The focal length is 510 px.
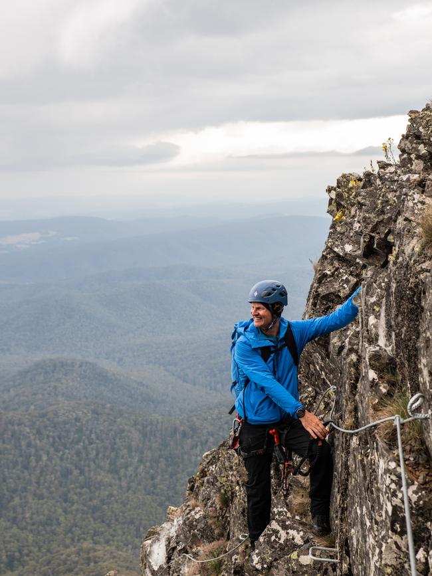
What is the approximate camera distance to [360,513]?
6.80 m

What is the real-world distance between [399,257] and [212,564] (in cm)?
860

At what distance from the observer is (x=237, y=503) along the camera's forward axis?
40.8 feet

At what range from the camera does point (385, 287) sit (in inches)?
296

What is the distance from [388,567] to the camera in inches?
229

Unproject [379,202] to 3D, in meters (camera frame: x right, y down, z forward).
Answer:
(2.87, -1.51, 9.05)

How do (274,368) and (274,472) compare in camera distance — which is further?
(274,472)

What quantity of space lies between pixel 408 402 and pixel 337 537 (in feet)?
9.60

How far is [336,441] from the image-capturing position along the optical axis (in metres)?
8.42

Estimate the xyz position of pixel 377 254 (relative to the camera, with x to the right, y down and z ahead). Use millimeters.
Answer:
(2748, -564, 8734)

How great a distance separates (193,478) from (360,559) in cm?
1207

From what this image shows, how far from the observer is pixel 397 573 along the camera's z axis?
573 centimetres

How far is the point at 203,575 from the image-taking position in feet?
39.3

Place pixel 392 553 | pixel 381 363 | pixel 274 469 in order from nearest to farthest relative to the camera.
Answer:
pixel 392 553 → pixel 381 363 → pixel 274 469

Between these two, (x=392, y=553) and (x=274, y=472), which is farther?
(x=274, y=472)

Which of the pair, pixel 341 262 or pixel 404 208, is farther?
pixel 341 262

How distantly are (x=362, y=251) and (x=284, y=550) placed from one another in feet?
18.0

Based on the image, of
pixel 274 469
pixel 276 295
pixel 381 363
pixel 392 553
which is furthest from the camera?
pixel 274 469

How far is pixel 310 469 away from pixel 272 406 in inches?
46.6

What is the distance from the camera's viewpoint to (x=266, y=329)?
345 inches

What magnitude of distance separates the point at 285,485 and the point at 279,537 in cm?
90

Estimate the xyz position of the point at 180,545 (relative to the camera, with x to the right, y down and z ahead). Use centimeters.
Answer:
(-100, 723, 1445)

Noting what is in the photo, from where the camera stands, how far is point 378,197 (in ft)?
30.3
